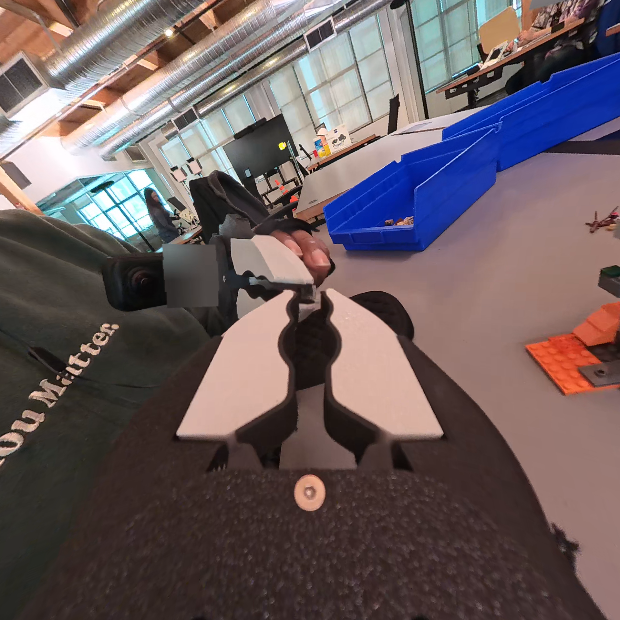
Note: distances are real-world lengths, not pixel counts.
Next, the distance between pixel (69, 233) and pixel (325, 303). -> That's roughly 12.9 inches.
How far away does pixel (124, 22) sit from the point where this was shot? -> Estimated at 102.1 inches.
Which one is closer up, pixel (477, 203) or pixel (325, 303)? -> Pixel (325, 303), I think.
Now find how far pixel (427, 222) is from pixel (449, 101). -> Just about 243.4 inches.
